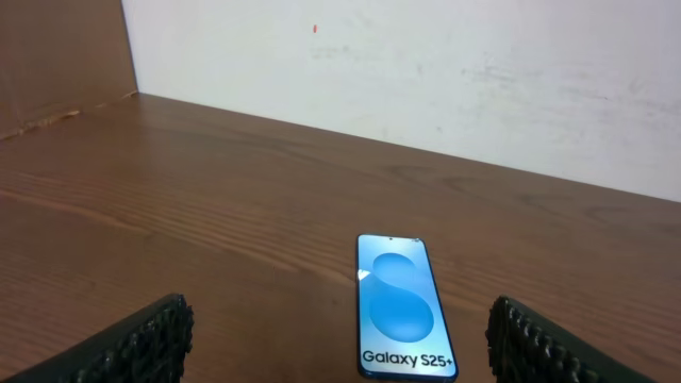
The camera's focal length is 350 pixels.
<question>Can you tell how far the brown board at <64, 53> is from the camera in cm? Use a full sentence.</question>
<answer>From where the picture was taken, the brown board at <64, 53> is about 52.2 centimetres away.</answer>
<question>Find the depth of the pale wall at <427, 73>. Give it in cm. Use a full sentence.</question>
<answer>The camera depth at the pale wall at <427, 73> is 54.7 centimetres.</answer>
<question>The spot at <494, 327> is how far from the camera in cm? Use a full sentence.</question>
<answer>In camera coordinates, the spot at <494, 327> has a depth of 9.3 centimetres.</answer>
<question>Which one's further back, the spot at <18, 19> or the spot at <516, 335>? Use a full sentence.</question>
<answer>Between the spot at <18, 19> and the spot at <516, 335>, the object deeper in the scene is the spot at <18, 19>.</answer>
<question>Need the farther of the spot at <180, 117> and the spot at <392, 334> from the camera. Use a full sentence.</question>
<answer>Between the spot at <392, 334> and the spot at <180, 117>, the one that lies farther from the camera is the spot at <180, 117>.</answer>
